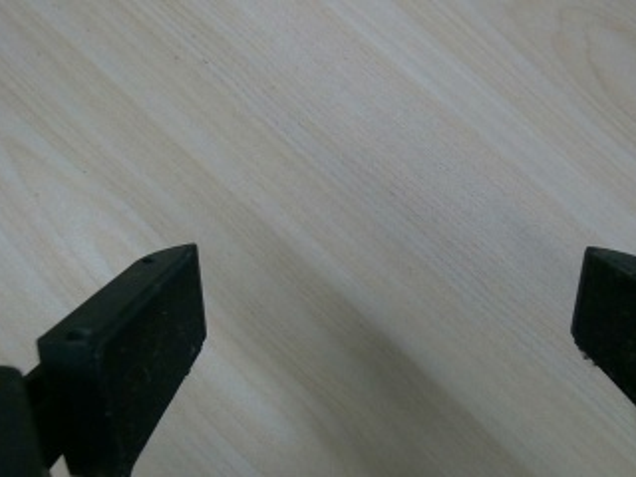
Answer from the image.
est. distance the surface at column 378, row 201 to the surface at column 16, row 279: 13 cm
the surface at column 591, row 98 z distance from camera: 16 cm
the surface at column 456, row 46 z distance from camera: 17 cm
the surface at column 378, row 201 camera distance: 16 cm
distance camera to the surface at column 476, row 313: 15 cm
